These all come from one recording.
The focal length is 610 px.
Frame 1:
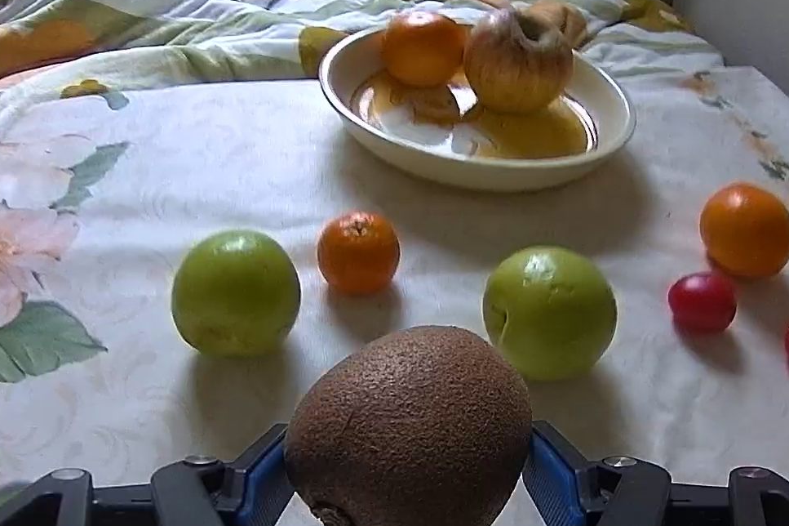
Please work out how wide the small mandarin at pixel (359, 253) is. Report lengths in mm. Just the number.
36
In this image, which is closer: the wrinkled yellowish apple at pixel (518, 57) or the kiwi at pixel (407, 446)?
kiwi
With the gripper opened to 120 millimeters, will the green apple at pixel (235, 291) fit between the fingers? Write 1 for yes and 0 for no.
1
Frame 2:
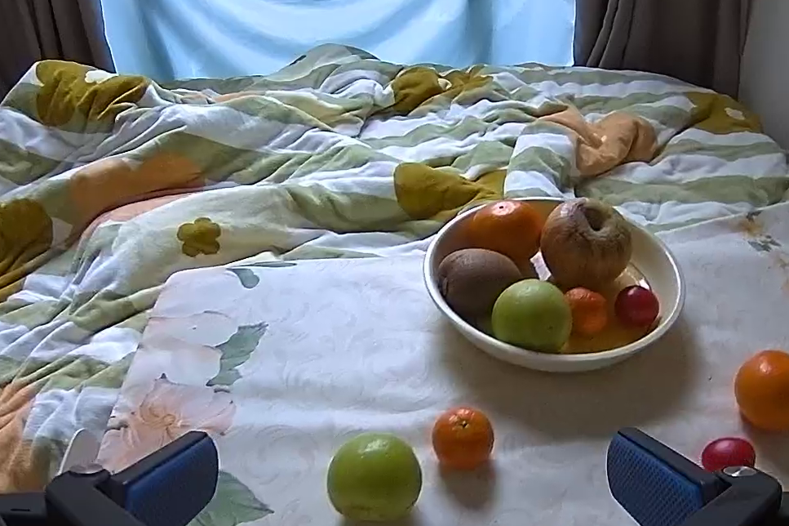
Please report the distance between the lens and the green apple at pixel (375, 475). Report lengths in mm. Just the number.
305
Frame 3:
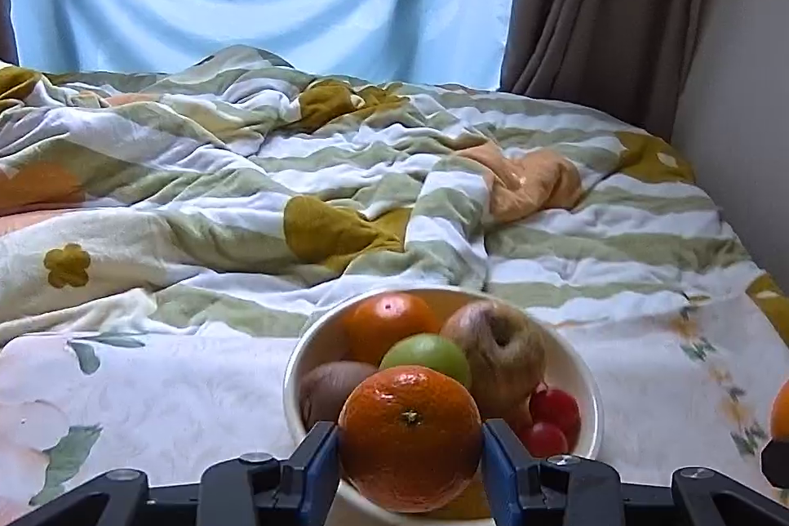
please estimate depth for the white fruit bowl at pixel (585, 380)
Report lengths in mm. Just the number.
387
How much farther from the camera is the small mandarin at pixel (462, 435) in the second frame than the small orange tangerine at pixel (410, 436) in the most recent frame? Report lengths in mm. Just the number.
213
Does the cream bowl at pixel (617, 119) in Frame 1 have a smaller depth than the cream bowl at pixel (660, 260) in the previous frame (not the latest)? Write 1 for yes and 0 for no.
1
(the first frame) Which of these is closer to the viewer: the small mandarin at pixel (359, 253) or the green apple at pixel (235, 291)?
green apple
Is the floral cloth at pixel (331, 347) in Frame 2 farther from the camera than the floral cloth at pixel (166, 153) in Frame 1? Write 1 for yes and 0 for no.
1
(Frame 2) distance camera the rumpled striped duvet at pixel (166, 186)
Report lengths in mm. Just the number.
945
